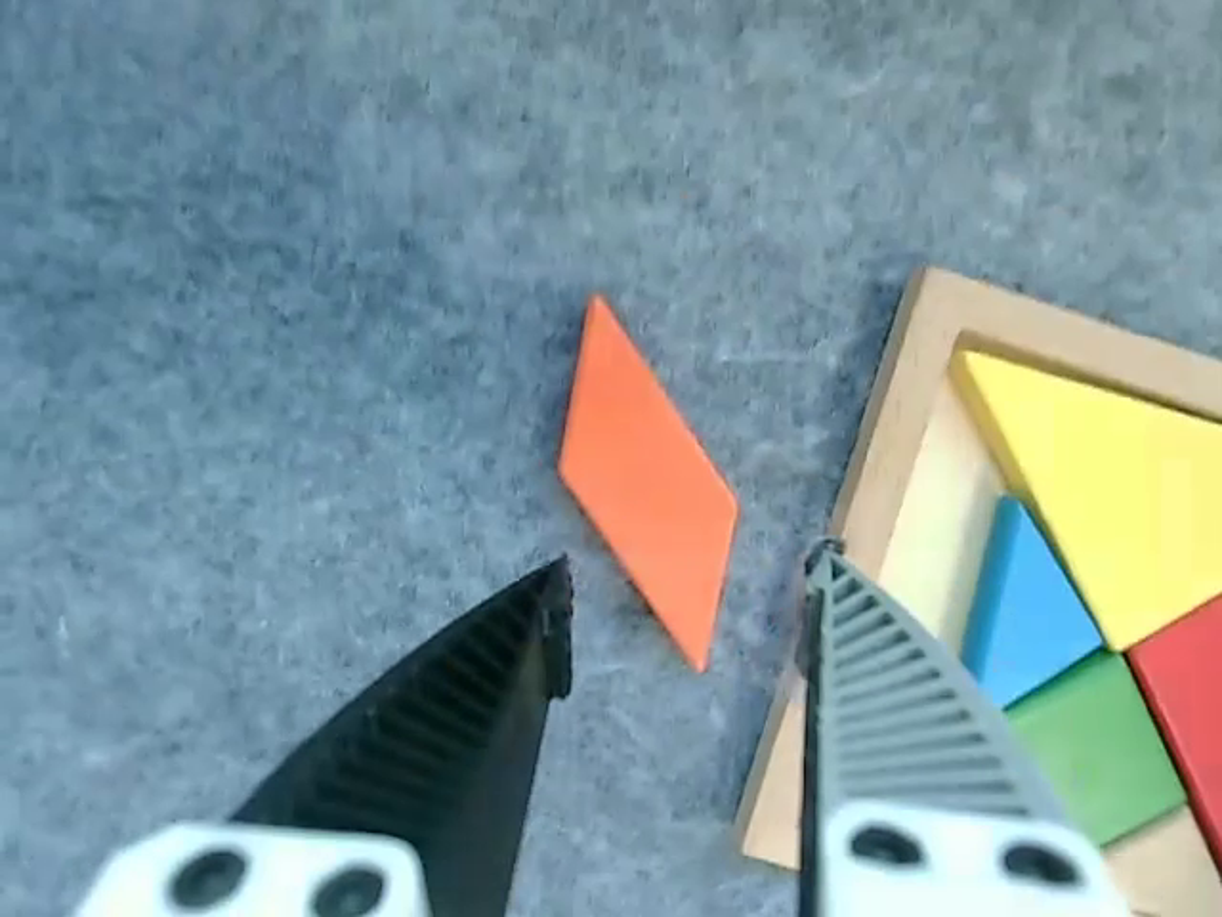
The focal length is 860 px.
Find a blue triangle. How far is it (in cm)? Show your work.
Pixel: (1033, 629)
Edge pixels: (969, 623), (1061, 568)
Size in the image = √((1061 - 969)² + (623 - 568)²) = 107 px
Physical size ≈ 2.0 cm
Distance from the camera = focal length · physical size / size in the image = 860 · 2.0 / 107 = 16.1 cm
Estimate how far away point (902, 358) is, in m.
0.165
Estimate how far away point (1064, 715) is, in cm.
17.2
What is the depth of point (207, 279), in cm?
16.2
